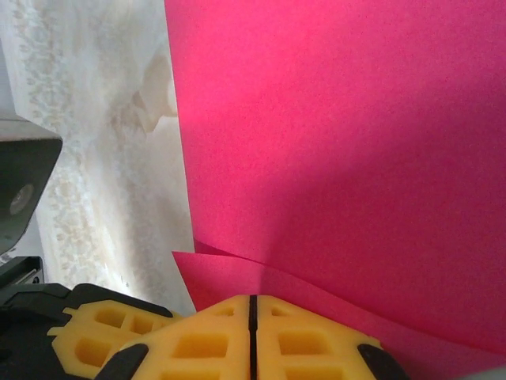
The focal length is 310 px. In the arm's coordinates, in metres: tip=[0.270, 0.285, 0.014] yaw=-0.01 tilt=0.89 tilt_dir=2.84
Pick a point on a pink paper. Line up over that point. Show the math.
Pink paper: pixel (343, 123)
Going straight down, the gripper lands at: (266, 305)
Gap right in the image ≈ 0.023 m
Gap up in the image ≈ 0.055 m
Image right, in the arm's axes = (cos(yaw), sin(yaw)) = (cos(-0.01), sin(-0.01)) = (1.000, -0.010)
Image up, in the arm's axes = (-sin(yaw), cos(yaw)) = (0.010, 1.000)
Move = gap right * image right + gap up * image up = 0.023 * (1.000, -0.010) + 0.055 * (0.010, 1.000) = (0.024, 0.055) m
Target = tip + move = (0.270, 0.285) + (0.024, 0.055) = (0.294, 0.340) m
Distance to move = sqrt(0.024^2 + 0.055^2) = 0.060 m
Lined up already (within 0.02 m)? 0.060 >= 0.02, so no
